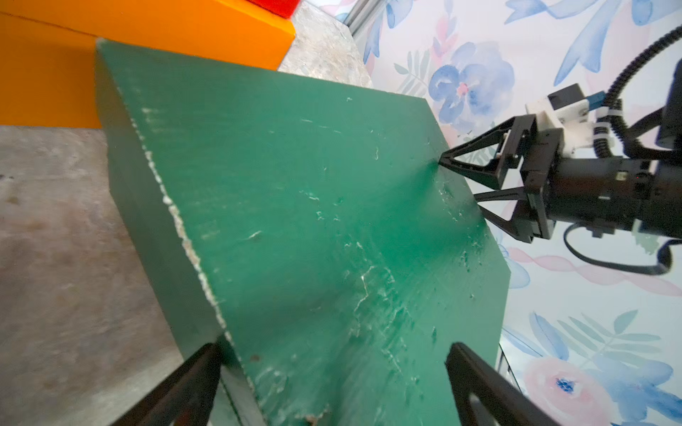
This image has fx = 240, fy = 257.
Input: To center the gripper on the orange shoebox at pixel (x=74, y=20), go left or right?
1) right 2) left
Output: 2
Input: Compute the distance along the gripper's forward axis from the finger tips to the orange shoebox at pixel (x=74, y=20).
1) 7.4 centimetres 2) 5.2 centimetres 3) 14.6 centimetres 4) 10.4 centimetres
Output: 1
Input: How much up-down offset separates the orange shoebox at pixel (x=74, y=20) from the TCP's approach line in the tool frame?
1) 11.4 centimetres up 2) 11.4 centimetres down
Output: 1
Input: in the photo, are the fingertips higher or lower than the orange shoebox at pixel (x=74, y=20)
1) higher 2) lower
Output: 2
